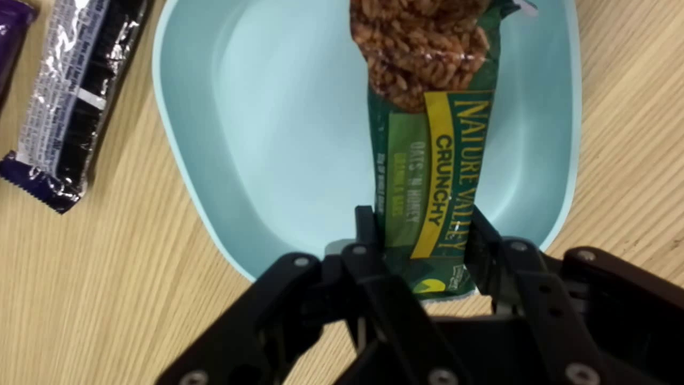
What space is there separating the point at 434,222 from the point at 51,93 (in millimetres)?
202

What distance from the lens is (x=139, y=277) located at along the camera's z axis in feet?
0.899

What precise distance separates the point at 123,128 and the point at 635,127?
274 millimetres

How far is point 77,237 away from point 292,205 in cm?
15.6

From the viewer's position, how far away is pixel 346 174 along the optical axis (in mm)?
221

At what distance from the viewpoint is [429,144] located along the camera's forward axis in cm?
12.7

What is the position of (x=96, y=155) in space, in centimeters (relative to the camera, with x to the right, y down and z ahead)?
(-15.1, -2.0, 23.7)

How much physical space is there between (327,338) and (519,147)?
0.589 ft

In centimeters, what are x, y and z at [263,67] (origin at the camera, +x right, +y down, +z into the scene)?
(-4.2, -6.2, 20.1)

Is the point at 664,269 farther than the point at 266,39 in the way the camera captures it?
Yes

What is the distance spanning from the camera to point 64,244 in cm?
27.0

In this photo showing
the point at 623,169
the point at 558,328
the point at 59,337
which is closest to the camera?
the point at 558,328

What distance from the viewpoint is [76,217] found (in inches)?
10.19

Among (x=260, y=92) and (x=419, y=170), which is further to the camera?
(x=260, y=92)

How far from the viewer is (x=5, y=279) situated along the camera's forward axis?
292 mm

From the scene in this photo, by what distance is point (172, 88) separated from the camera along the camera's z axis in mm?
187

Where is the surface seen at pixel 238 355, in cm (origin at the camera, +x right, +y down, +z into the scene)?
(-2.3, 3.5, 8.3)

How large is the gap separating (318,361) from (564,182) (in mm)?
208

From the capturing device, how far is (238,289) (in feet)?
0.877

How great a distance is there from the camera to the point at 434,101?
121 mm

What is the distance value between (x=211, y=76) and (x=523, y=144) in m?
0.164

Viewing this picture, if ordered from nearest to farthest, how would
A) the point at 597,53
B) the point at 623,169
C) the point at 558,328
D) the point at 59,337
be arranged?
the point at 558,328 < the point at 597,53 < the point at 623,169 < the point at 59,337
